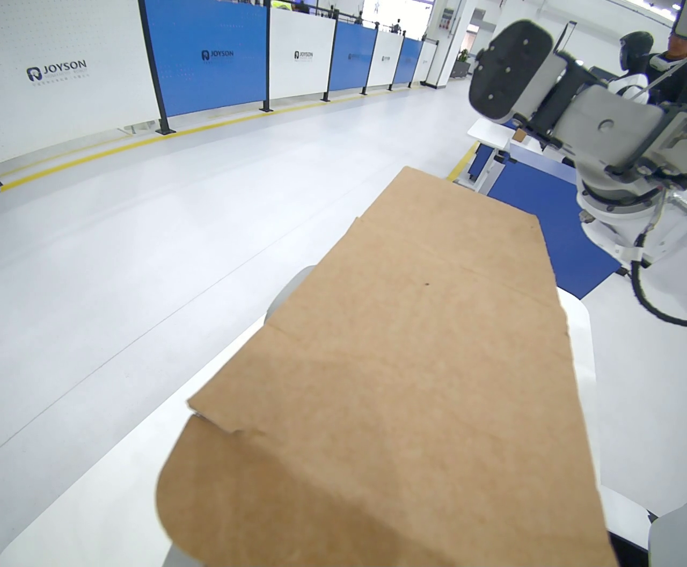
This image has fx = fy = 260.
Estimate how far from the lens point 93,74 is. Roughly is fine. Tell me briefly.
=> About 1.7 m from the camera.
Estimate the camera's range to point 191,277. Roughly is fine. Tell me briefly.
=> Roughly 1.3 m from the viewpoint.
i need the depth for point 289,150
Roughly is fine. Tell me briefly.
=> Around 2.6 m.
